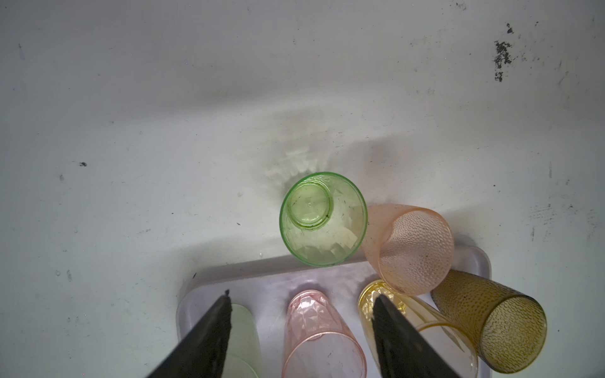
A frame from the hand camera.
<question>Would the NumPy slice img[:, img.shape[1] // 2:] include the amber faceted tumbler at <501, 317>?</question>
<answer>yes</answer>
<question>In pixel coordinates where y counts downward from the top row, which of the amber faceted tumbler at <501, 317> or the pale green tumbler at <324, 210> has the smaller y value?</question>
<answer>the pale green tumbler</answer>
<question>Shove the amber faceted tumbler at <501, 317> toward the pale green tumbler at <324, 210>: does it go left or right in this picture?</question>
<answer>left</answer>
